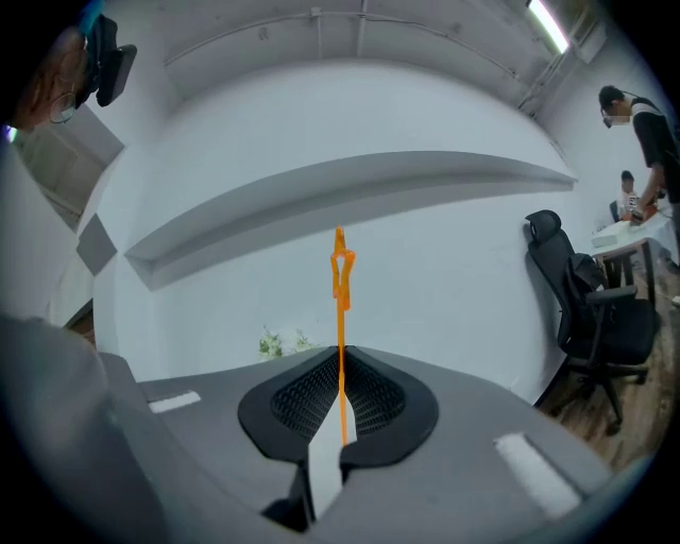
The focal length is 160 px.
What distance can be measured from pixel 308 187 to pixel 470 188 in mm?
803

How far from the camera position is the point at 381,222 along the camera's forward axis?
1.891ft

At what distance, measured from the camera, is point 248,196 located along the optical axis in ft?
1.50

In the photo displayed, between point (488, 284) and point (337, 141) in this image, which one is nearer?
point (337, 141)

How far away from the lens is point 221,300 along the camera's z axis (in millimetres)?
492

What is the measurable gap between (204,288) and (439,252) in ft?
2.98

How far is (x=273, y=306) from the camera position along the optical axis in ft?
1.63

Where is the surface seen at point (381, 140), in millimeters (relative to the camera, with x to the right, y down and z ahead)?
(142, -455, 466)

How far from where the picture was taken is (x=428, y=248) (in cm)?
56.1

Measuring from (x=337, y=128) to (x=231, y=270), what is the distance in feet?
2.14

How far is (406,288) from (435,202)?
16.22 inches

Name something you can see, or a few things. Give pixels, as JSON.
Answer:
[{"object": "stick", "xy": [342, 319]}]

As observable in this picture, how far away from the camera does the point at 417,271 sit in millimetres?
540

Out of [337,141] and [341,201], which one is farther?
[341,201]

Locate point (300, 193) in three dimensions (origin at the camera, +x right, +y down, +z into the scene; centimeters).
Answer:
(-15.2, -28.0, 54.7)

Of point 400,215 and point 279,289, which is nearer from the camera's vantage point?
point 279,289

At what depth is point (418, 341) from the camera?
0.49m

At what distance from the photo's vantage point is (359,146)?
1.490ft
